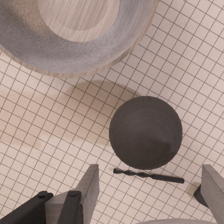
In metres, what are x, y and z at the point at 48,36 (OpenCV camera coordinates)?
(-0.050, -0.061, 0.182)

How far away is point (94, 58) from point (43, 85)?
5.7 cm

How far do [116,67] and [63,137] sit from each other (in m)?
0.080

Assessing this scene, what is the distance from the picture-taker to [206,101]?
18.5cm

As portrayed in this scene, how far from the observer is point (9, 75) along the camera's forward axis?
0.655ft

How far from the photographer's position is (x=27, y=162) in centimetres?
21.3

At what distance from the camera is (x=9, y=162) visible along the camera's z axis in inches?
8.44

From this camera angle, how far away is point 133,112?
0.146 m

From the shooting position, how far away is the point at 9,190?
22.0 cm

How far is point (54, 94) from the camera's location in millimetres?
198

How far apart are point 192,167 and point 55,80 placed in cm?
14.8

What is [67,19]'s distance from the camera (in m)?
0.182

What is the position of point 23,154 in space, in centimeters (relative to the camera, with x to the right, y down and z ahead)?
(-8.1, 3.9, 21.2)

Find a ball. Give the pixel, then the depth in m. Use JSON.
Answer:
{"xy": [146, 132], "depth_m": 0.139}
